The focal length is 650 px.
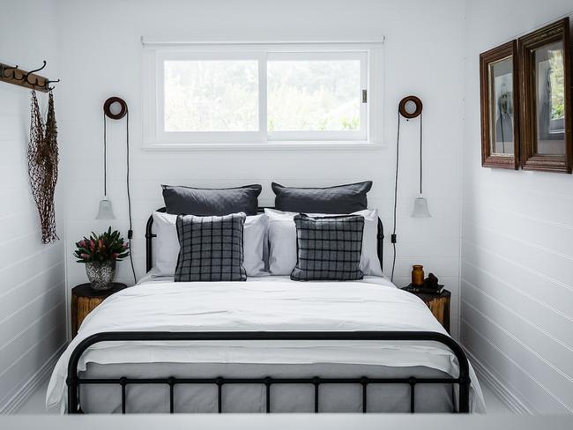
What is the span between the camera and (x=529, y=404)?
3299 mm

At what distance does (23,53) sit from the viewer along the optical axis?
3572 millimetres

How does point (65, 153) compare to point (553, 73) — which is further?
point (65, 153)

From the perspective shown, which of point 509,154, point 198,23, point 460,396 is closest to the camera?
point 460,396

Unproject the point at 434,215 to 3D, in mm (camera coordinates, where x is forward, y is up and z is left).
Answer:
(4434, -3, -1004)

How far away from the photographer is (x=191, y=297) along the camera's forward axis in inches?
119

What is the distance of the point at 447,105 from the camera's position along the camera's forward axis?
4.36 meters

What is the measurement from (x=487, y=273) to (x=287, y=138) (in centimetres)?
158

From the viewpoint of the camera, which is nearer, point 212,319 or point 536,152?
point 212,319

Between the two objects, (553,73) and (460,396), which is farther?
(553,73)

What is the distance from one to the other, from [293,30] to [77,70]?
1.45 metres

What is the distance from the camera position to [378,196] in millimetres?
4414

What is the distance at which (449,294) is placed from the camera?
3992mm

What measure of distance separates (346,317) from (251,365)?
454mm

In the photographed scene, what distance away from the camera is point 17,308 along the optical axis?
356 cm

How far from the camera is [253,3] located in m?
4.29

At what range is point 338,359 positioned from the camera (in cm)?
249

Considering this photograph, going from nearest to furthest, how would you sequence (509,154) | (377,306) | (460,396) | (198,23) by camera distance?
(460,396) → (377,306) → (509,154) → (198,23)

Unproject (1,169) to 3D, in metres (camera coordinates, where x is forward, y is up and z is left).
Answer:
(3.35, 0.23, 1.46)

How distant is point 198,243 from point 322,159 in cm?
118

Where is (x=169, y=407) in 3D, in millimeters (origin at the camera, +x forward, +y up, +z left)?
(2475, -731, 443)

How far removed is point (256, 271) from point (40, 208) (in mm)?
1311

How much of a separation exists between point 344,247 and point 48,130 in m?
1.85
